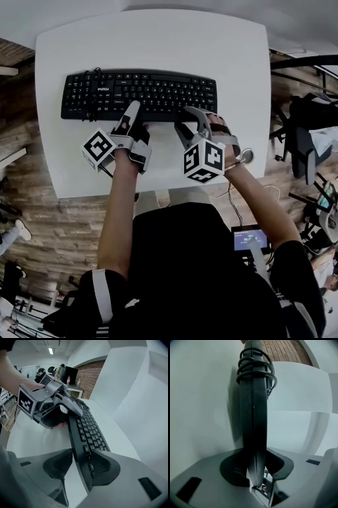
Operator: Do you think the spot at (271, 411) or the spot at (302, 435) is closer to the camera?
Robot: The spot at (271, 411).
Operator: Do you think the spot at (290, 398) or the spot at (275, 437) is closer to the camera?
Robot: The spot at (290, 398).
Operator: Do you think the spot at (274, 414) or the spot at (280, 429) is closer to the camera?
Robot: The spot at (274, 414).
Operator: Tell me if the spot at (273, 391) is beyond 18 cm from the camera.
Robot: Yes.
